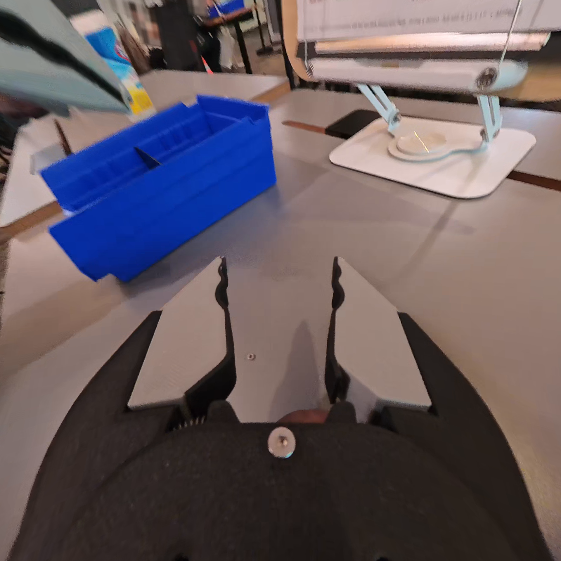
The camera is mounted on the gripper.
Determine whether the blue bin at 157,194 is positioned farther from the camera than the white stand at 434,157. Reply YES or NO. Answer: NO.
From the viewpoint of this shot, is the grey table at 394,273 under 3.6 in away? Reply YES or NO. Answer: NO.
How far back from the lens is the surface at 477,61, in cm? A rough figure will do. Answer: 18 cm.
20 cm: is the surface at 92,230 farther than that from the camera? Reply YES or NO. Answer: YES.
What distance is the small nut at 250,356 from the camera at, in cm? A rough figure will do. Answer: 21 cm.
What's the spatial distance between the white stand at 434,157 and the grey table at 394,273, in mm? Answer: 200 mm.
